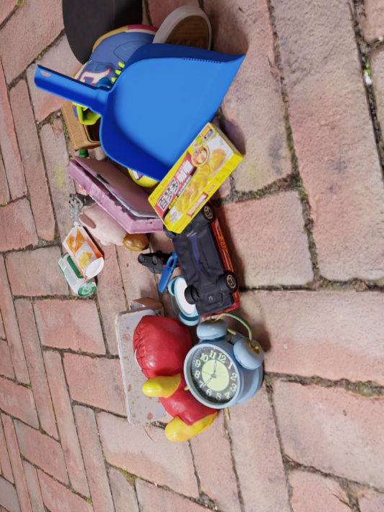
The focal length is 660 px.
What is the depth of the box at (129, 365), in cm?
121.9
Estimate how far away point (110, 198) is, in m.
1.130
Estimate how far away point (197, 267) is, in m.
0.969
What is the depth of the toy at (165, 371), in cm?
110.0
